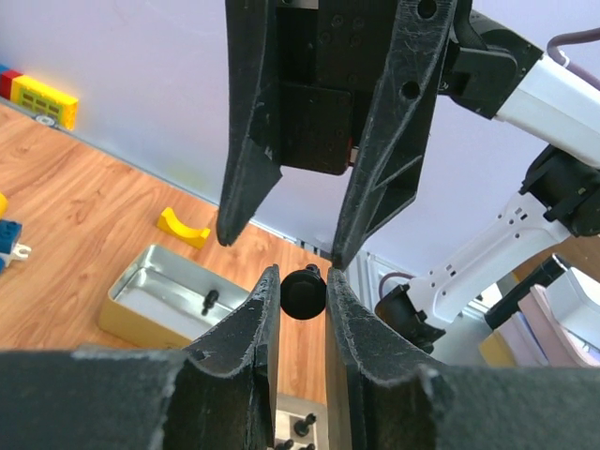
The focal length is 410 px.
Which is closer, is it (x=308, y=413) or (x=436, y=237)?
(x=308, y=413)

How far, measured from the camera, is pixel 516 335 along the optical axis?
740mm

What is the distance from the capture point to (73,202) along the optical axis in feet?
1.895

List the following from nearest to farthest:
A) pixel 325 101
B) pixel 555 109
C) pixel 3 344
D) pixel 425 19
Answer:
pixel 425 19
pixel 325 101
pixel 555 109
pixel 3 344

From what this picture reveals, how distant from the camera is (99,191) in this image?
62.2cm

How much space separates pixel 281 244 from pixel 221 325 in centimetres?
66.6

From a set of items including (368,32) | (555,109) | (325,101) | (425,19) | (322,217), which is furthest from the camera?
(322,217)

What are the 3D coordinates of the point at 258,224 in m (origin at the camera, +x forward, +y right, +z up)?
(0.841, -0.085, 0.001)

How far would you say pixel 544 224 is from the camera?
0.434m

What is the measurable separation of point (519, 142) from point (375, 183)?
2.230 feet

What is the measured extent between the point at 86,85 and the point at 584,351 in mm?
959

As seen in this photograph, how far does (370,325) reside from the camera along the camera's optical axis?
0.092 metres

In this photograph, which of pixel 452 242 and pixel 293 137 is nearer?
pixel 293 137

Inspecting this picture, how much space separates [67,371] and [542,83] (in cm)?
36.6

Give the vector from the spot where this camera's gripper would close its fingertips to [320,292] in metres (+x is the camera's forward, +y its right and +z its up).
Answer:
(-0.035, 0.004, 0.000)

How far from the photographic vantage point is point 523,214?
45.4 cm

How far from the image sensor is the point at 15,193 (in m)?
0.540

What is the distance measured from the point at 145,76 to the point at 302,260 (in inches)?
16.72

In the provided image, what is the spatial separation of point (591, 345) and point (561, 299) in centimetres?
8.6

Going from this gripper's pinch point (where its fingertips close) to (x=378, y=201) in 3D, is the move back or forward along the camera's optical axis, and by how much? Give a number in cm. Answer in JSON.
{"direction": "forward", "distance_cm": 4.8}

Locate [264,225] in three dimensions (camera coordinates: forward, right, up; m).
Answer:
(0.857, -0.073, -0.001)

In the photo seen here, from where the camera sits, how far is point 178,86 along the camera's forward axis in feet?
2.352

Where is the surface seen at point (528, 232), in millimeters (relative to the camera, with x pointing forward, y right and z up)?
(446, 256, -8)

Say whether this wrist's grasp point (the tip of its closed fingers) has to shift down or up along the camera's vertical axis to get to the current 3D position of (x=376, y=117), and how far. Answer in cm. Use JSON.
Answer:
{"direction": "up", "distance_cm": 6.4}

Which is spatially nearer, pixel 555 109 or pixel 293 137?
pixel 293 137

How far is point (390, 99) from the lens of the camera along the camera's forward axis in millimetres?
169

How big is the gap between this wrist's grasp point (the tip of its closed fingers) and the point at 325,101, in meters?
0.101
